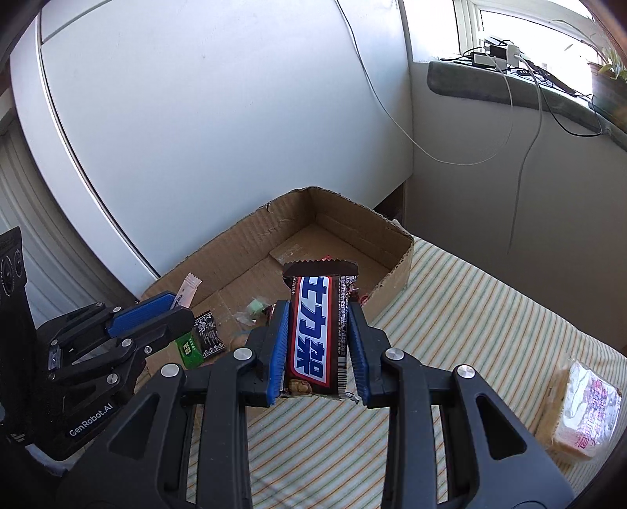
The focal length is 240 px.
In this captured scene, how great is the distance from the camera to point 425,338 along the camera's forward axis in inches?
7.69

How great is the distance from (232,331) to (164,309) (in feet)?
0.337

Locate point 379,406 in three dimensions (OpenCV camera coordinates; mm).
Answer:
(21, 52, 64)

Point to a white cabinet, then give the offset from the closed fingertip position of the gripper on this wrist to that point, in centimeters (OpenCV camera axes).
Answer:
(196, 117), offset (-13.0, -17.9, 8.5)

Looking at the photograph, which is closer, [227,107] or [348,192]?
[227,107]

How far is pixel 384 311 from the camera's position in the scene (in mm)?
226

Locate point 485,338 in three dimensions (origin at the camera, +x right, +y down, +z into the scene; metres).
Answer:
(0.163, 0.087, 0.175)

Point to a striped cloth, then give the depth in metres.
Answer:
(470, 321), 0.192 metres

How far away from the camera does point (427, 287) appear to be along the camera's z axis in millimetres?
232

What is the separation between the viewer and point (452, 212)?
1.865 feet

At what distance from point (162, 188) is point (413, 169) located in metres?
0.596

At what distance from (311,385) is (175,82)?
0.284m

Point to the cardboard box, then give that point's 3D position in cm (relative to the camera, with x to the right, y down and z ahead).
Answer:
(395,274), at (6.6, 2.2, 18.7)

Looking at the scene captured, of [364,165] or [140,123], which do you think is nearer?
[140,123]

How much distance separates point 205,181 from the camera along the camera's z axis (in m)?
0.258

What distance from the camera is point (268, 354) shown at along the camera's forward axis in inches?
3.06

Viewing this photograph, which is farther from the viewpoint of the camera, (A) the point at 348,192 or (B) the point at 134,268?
(A) the point at 348,192

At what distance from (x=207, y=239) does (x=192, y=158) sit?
0.349ft

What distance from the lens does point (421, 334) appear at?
200mm

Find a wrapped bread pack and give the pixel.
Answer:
(583, 407)

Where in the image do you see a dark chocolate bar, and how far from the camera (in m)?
(315, 333), 0.101 m

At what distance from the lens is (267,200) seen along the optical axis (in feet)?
1.099
